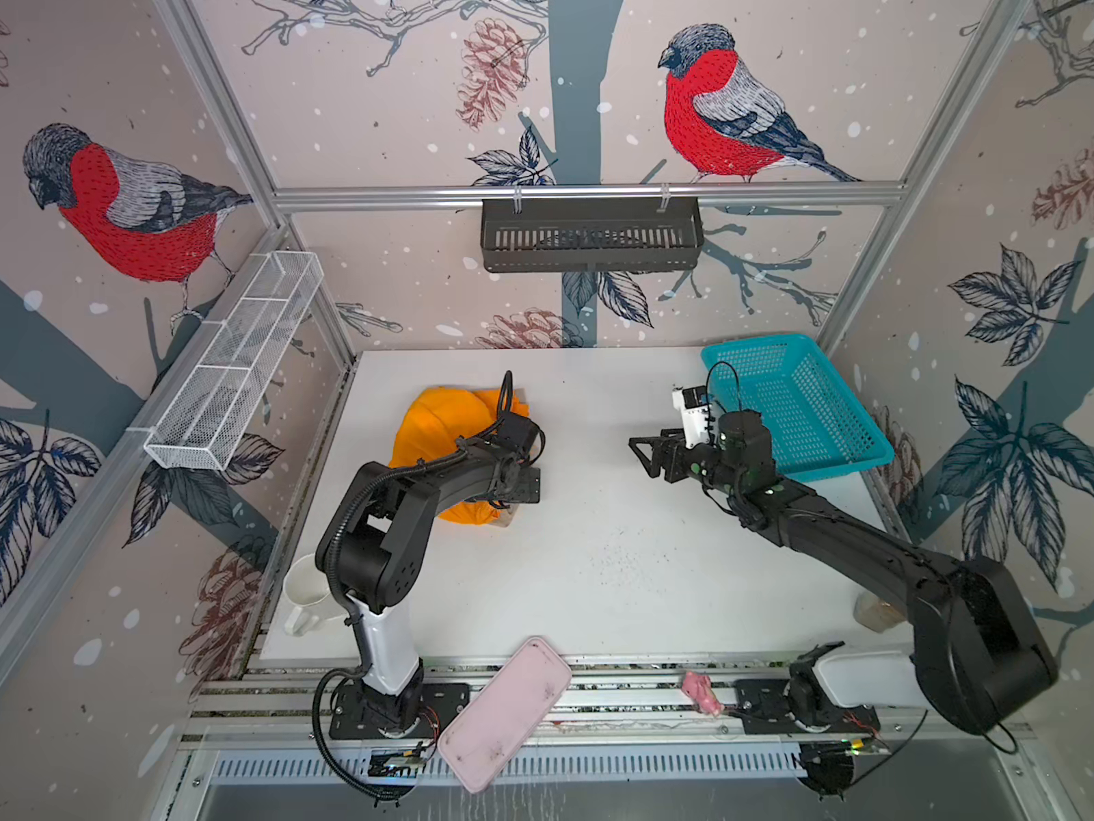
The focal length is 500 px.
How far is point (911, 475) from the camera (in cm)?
95.5
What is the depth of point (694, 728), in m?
0.73
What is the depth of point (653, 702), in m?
0.76
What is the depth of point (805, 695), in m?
0.65
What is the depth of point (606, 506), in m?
0.96
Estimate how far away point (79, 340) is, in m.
0.59
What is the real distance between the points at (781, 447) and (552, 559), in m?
0.54
